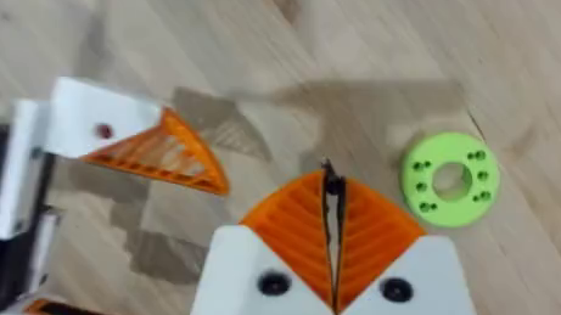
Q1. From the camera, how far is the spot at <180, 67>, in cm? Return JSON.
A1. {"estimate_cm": 41.4}

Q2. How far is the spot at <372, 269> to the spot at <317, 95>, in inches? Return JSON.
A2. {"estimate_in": 11.0}

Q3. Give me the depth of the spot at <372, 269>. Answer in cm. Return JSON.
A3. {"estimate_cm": 14.7}

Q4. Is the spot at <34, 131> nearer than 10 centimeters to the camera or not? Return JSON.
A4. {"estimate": false}

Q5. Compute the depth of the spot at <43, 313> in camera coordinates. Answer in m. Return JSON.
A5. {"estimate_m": 0.262}

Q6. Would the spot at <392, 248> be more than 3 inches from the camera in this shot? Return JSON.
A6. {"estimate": true}

